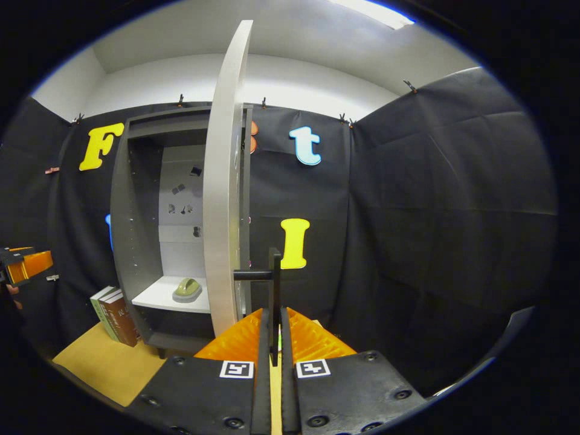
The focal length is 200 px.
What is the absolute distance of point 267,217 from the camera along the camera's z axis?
1041 mm

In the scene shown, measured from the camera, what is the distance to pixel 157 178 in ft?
2.032

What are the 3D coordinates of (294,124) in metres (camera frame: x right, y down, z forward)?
(0.042, -0.662, 1.091)

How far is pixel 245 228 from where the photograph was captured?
45.5 cm

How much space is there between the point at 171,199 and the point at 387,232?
101.5 cm

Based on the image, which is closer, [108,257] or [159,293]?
[159,293]

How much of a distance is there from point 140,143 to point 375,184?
3.653 feet

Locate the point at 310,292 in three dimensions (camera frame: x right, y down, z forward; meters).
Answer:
(0.145, 0.551, 1.173)

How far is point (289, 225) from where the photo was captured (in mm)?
1092

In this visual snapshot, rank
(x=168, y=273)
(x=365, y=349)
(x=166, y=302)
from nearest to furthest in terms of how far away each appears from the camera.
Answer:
(x=166, y=302) → (x=168, y=273) → (x=365, y=349)

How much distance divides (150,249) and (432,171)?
1155 mm

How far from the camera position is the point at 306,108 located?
1149 mm

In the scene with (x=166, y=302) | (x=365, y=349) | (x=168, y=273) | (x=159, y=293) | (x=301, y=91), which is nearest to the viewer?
(x=166, y=302)

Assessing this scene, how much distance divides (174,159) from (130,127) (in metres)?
0.287

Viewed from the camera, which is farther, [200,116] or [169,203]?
[169,203]

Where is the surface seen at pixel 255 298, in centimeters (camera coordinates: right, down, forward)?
(-19.3, 53.3, 102.9)

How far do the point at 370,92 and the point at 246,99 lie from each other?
47.81 inches

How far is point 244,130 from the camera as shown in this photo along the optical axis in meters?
0.456

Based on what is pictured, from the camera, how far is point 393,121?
810mm

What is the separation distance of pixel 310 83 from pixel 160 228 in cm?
150.2

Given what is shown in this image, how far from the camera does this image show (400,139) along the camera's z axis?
0.787 meters

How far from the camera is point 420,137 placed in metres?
0.662

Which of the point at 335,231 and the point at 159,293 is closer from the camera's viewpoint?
the point at 159,293
